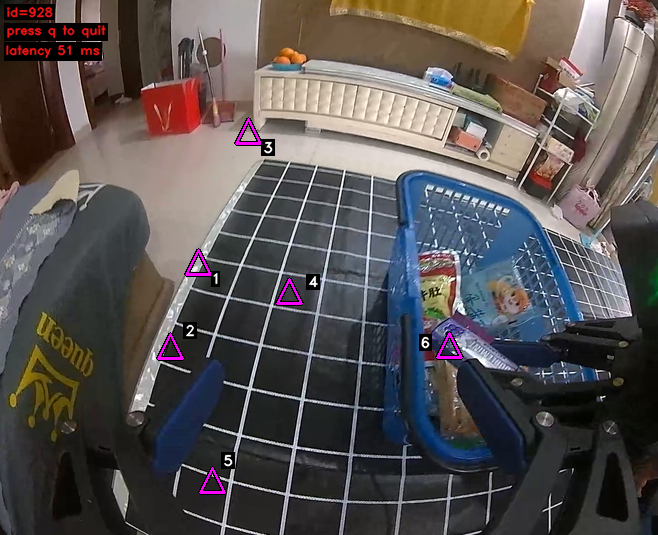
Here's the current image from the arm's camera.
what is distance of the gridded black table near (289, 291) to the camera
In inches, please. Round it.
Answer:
12in
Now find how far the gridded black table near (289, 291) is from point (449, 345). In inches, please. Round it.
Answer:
7in
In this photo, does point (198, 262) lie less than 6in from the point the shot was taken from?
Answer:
no
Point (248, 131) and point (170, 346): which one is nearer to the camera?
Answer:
point (170, 346)
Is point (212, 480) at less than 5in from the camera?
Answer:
no
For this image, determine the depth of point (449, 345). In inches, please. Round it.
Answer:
7in
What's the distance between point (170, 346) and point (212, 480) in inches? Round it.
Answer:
6in
